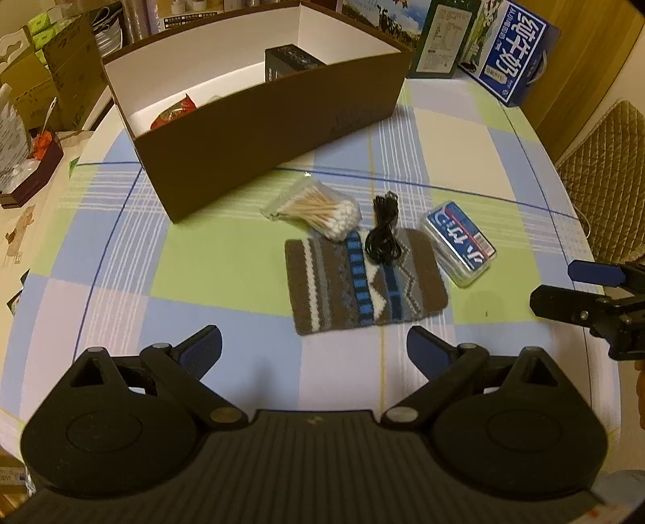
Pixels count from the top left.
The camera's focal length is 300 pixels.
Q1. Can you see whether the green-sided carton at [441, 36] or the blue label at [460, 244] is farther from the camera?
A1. The green-sided carton.

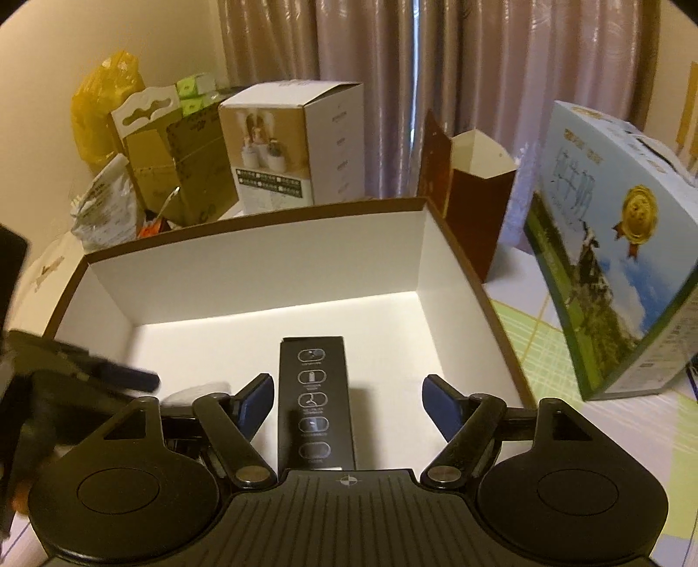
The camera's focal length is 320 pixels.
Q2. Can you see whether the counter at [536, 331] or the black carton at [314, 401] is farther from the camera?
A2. The counter.

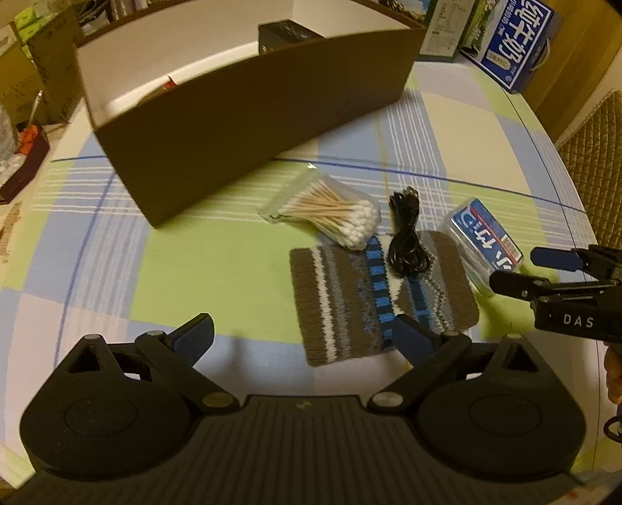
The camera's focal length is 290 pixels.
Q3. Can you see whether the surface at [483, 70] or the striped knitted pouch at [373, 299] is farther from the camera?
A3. The surface at [483, 70].

